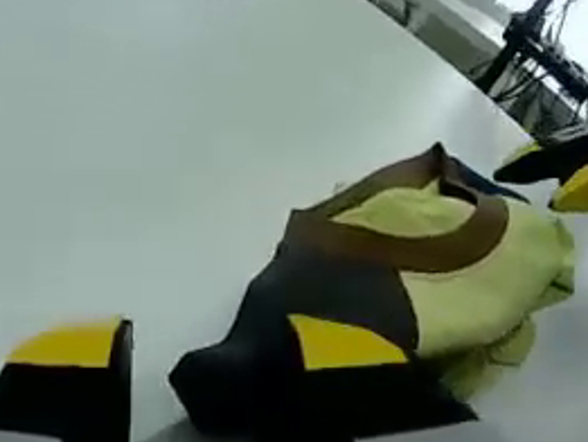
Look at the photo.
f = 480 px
In three-dimensional space, how far apart are the spot at pixel 544,258 and the spot at pixel 343,52 (m)? A rough figure will do. Answer: 0.36 m
Depth check: which is nearer the camera, the spot at pixel 485,395 or the spot at pixel 417,219? Answer: The spot at pixel 417,219
From the camera, how far is the spot at pixel 544,258 (m)? A rough figure will do. Answer: 0.22 m
